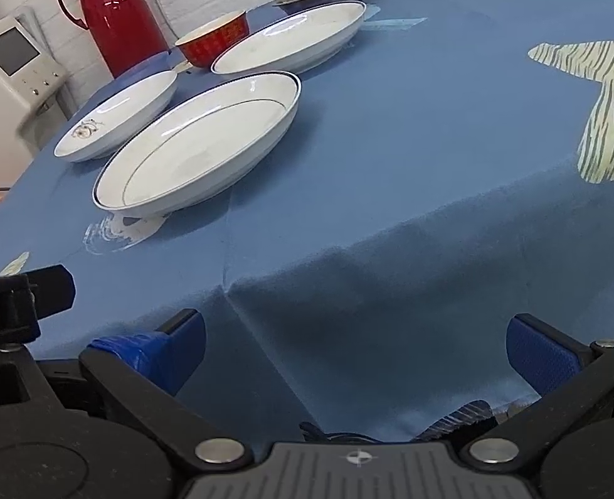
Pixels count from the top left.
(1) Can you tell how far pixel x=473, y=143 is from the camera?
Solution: 240 mm or so.
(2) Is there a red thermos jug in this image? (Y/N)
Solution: Y.
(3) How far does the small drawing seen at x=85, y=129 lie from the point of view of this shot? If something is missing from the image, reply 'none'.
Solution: About 564 mm.
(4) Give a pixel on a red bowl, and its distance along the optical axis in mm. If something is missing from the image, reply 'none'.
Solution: x=212, y=41, 543 mm
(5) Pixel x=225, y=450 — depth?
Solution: Depth: 61 mm.
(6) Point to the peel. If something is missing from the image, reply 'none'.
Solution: none
